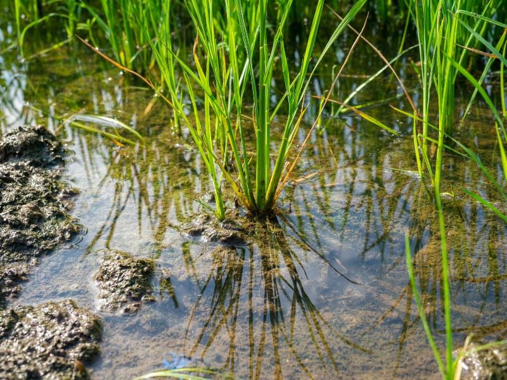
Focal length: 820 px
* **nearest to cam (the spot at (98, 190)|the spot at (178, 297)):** spot at (178, 297)
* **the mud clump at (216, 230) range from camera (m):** 0.96
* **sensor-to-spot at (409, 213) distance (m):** 0.99
